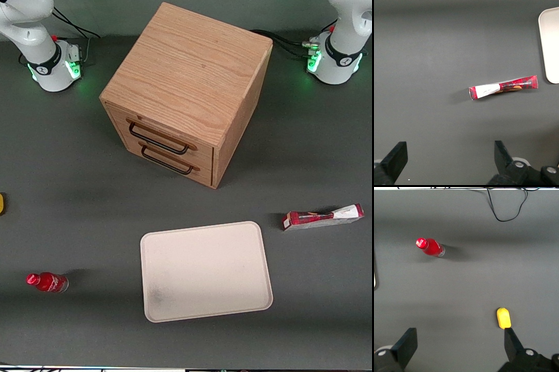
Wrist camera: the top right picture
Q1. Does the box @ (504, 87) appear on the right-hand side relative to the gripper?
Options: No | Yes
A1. Yes

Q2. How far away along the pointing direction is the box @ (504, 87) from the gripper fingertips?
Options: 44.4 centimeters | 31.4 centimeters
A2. 31.4 centimeters

